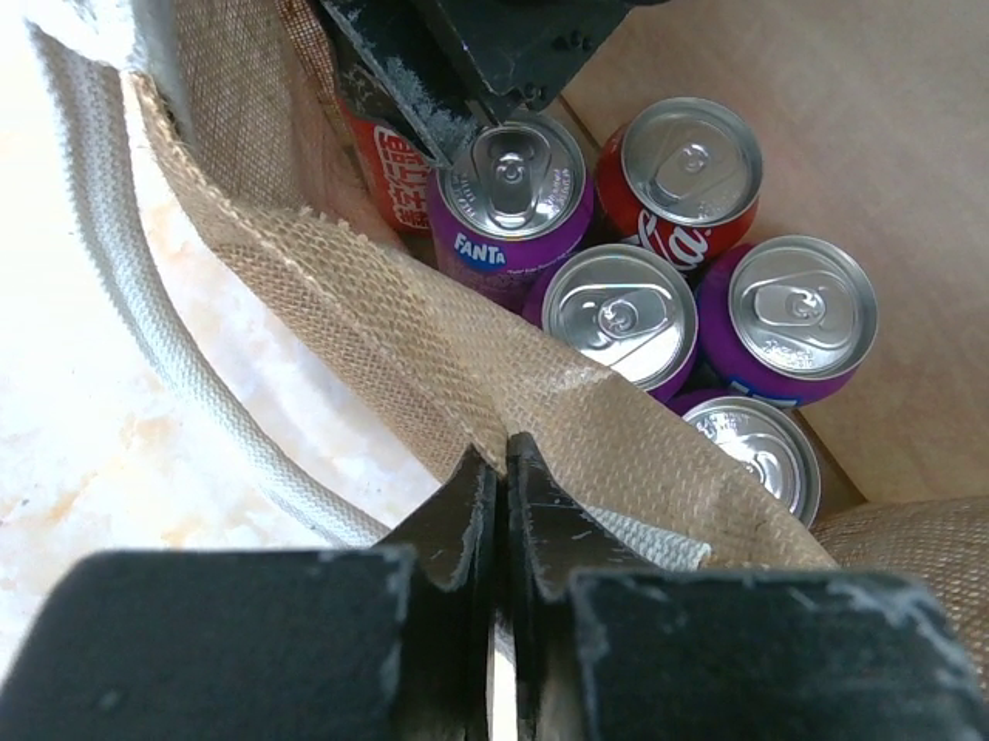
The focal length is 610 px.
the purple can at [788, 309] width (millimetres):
62
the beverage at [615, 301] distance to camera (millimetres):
210
